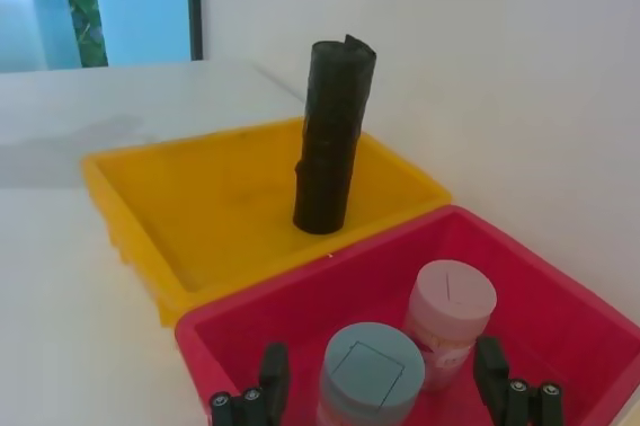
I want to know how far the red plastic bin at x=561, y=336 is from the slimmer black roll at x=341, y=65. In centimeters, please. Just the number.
25.1
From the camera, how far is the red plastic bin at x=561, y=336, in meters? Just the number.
0.322
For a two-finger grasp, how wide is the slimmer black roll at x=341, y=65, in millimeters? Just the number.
44
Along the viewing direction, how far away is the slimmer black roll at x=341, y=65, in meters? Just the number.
0.314
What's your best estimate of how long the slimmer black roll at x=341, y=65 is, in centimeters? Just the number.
16.6
